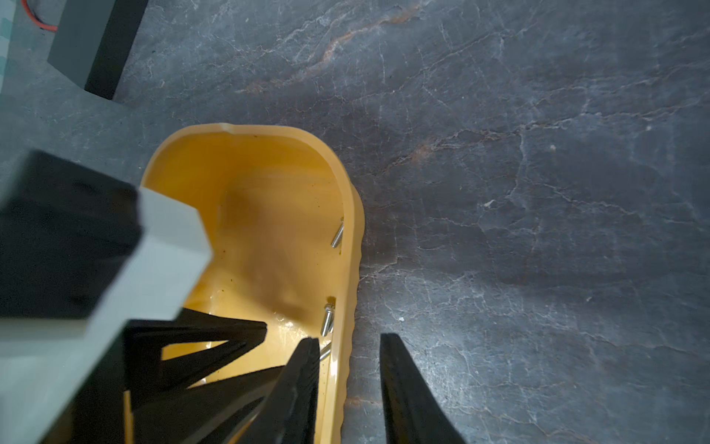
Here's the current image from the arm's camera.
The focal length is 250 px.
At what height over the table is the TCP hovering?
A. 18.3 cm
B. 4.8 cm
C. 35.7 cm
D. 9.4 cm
D.

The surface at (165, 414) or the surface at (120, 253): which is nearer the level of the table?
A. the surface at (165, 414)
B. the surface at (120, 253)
A.

